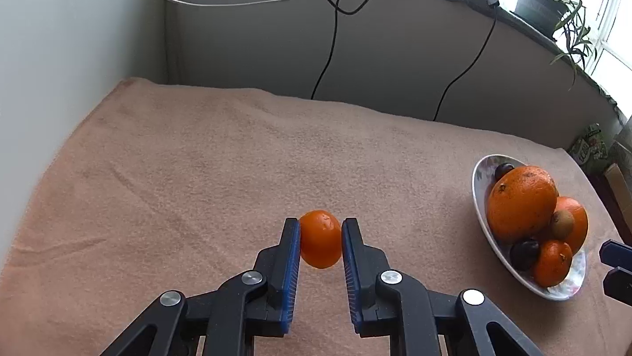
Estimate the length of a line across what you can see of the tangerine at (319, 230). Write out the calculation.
Physical span ≈ 2.8 cm
Opposite edges: (319, 209), (321, 269)
Span in the image = √((321 − 319)² + (269 − 209)²) = 60 px
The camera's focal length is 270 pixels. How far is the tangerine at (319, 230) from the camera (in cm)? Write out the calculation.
Distance from the camera = focal length × physical span / span in the image = 270 × 2.8 / 60 = 12.6 cm
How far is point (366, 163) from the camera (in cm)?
24.7
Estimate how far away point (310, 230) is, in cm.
11.9
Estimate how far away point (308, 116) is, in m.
0.278
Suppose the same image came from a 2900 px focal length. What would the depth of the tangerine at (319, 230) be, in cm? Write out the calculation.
Distance from the camera = focal length × physical span / span in the image = 2900 × 2.8 / 60 = 135.3 cm
